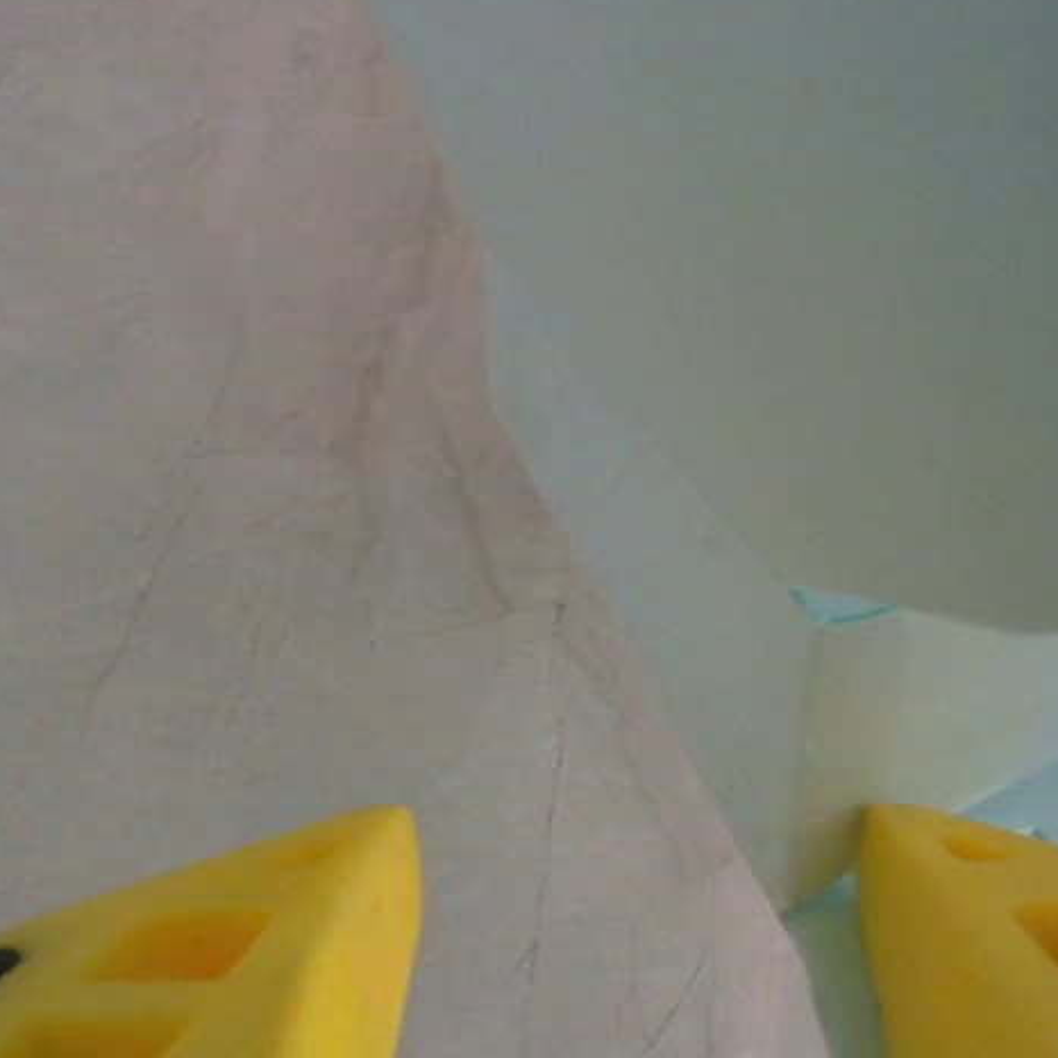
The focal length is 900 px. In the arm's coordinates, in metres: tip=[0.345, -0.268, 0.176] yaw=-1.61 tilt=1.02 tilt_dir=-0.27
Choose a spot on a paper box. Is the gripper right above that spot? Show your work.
Paper box: at (893, 718)
Spot straight below the gripper: (414, 952)
Offset right in the image: about 0.020 m
Offset up in the image: about 0.011 m
Image right, in the arm's axes = (cos(yaw), sin(yaw)) = (cos(-1.61), sin(-1.61)) = (-0.039, -0.999)
Image up, in the arm's axes = (-sin(yaw), cos(yaw)) = (0.999, -0.039)
Move = offset right * image right + offset up * image up = 0.020 * (-0.039, -0.999) + 0.011 * (0.999, -0.039) = (0.010, -0.020) m
New position = tip + move = (0.345, -0.268) + (0.010, -0.020) = (0.355, -0.288) m
Length of the move = sqrt(0.010^2 + (-0.020)^2) = 0.022 m
Lined up (within 0.02 m)? 0.022 >= 0.02, so no
